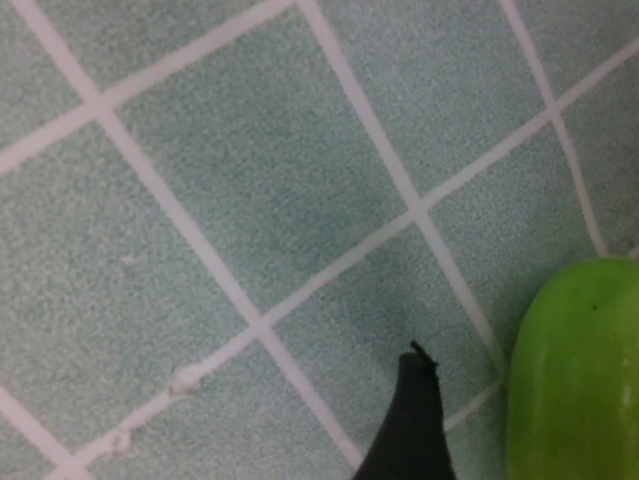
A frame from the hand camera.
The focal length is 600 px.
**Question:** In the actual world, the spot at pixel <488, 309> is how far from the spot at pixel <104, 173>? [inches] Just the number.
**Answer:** 3.5

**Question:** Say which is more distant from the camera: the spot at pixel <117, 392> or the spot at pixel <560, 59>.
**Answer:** spot at pixel <560, 59>

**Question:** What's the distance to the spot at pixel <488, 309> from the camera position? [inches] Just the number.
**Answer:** 5.5

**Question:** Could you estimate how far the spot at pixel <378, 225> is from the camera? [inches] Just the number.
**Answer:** 4.9

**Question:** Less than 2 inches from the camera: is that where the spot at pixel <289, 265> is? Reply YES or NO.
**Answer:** NO.

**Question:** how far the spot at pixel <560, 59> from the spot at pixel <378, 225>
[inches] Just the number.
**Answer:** 2.4

